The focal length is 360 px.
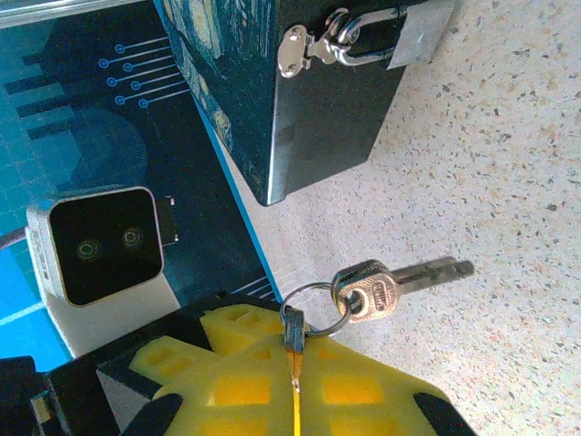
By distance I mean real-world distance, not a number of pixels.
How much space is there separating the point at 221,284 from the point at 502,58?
27.15 inches

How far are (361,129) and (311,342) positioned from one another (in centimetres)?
16.7

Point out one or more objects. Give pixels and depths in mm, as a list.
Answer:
- tiny silvery padlock [420, 33]: 155 mm
- starry-night tin box [273, 90]: 157 mm

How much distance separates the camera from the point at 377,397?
6.5cm

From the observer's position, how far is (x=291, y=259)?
1.782 feet

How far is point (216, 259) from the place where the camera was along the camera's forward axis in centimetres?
75.9

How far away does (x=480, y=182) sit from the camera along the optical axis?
0.598ft

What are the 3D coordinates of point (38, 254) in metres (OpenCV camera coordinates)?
(-0.096, 0.014, 0.136)

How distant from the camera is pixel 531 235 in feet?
0.551

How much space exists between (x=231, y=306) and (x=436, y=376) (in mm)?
224

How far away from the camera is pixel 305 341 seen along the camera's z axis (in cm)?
8.5

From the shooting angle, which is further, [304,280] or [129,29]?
[129,29]

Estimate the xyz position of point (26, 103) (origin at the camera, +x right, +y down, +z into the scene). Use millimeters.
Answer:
(-479, -206, 645)

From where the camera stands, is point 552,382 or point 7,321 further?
point 7,321

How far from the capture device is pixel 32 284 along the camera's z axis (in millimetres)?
641

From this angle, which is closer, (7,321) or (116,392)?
(116,392)

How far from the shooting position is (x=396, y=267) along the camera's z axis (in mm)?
285

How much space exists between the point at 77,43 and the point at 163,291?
705 mm
